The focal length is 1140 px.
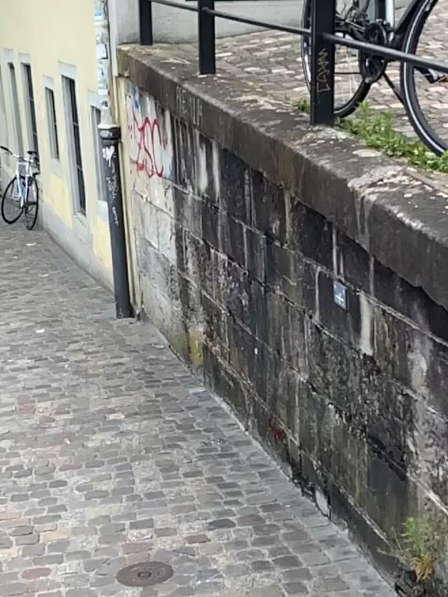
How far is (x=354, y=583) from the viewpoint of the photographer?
357 centimetres

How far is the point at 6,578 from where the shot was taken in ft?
12.4

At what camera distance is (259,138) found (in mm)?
4286

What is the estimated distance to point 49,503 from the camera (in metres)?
4.47

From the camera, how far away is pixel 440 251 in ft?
9.10

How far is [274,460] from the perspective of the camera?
486 centimetres
